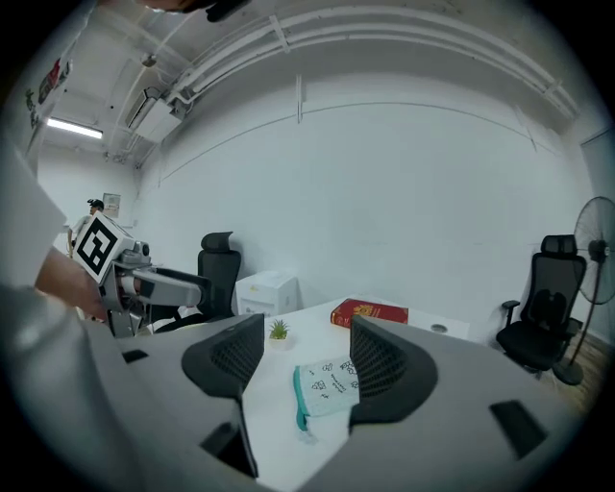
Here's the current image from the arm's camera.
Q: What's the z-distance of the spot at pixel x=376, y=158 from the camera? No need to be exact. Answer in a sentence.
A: The depth is 85cm.
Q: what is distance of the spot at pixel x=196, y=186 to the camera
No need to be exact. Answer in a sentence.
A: Its depth is about 143cm.
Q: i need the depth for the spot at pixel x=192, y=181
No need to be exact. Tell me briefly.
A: Somewhere near 147cm.
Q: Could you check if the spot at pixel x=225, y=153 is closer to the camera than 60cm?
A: no
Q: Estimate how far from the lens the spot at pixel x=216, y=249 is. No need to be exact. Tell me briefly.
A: Roughly 110cm.
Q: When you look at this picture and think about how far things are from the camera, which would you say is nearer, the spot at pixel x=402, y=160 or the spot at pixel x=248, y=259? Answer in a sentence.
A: That would be the spot at pixel x=402, y=160.
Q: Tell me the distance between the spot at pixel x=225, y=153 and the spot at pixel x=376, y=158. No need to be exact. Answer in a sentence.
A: It's about 146cm.
